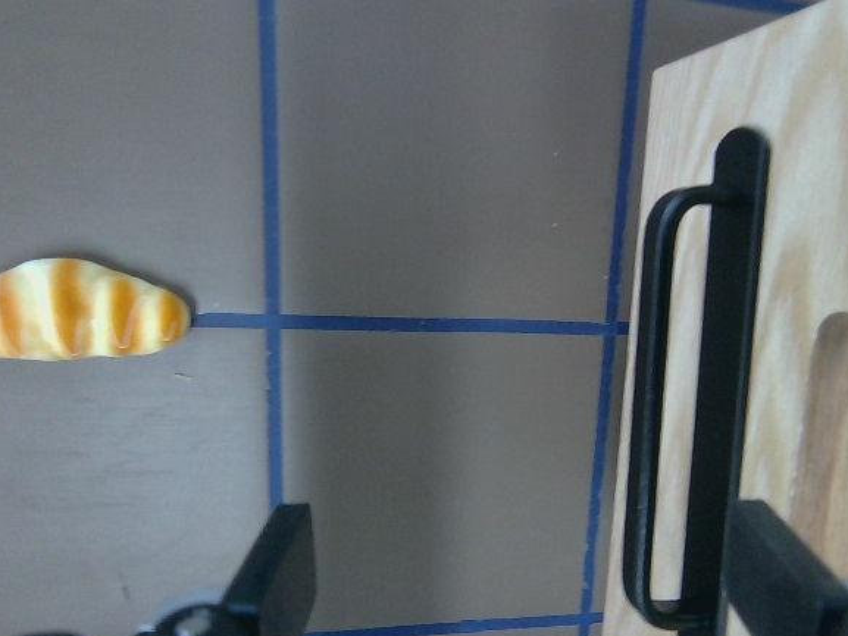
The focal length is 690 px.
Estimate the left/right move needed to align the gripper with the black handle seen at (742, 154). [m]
0.102 right
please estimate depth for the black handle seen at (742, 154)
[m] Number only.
0.294
